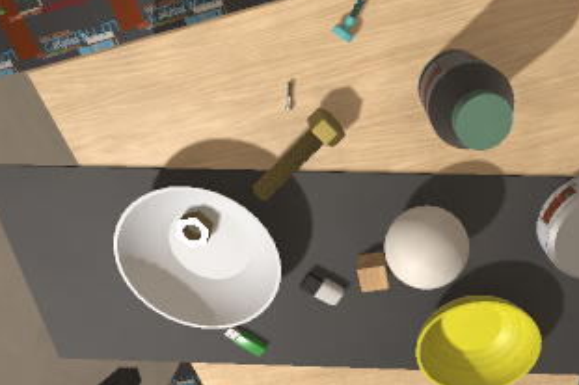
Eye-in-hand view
Taken left-right from the claw, the plug seen at (x=323, y=289) is located 3.2 centimeters to the left.
Straight-line range from the fingertips to the bowl seen at (x=198, y=272): 34.1 centimeters.
For the fingers to point right at the bottle seen at (x=466, y=101), the wrist-cam view says move up.
To be in line with the bolt seen at (x=349, y=21), the fingertips should slide 0.8 centimeters to the left.
The distance separating the ball seen at (x=427, y=248) from the fingertips is 23.0 centimeters.
In the wrist camera image, the vertical offset of the bolt seen at (x=349, y=21) from the gripper's pointing line is 5.7 centimeters up.
Counting only the direction the gripper points, the nut seen at (x=200, y=224) is ahead of the jaw tips by 25.4 centimeters.
The left/right displacement of the bolt seen at (x=317, y=136) relative to the tool tip is 3.1 centimeters to the left.
